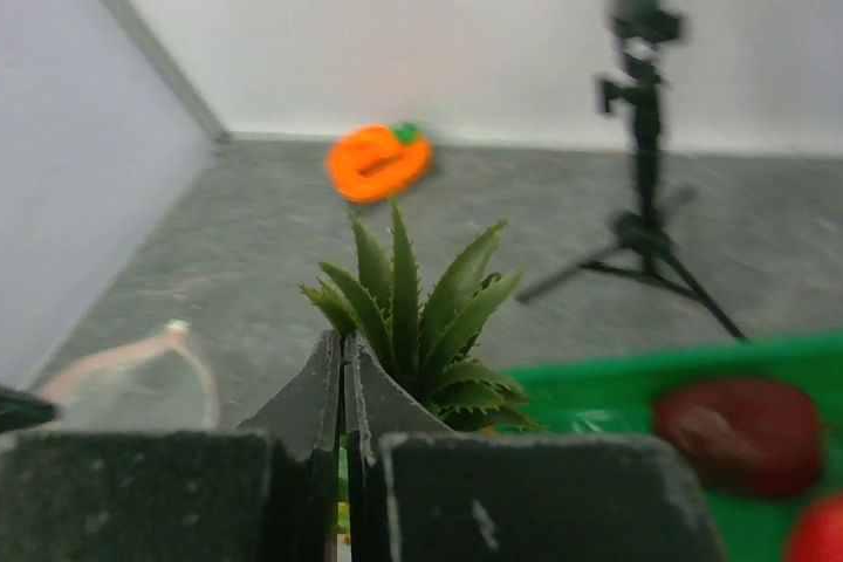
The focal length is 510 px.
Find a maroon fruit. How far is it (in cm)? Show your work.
Pixel: (739, 434)
Endpoints: (737, 377), (737, 494)
Span in pixels = 494 - 377 = 117 px
Real span: about 6.8 cm
Depth = focal length * real span / span in pixels = 510 * 6.8 / 117 = 29.6 cm
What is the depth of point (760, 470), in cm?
28.0
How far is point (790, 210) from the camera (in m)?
0.416
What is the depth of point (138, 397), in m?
0.474
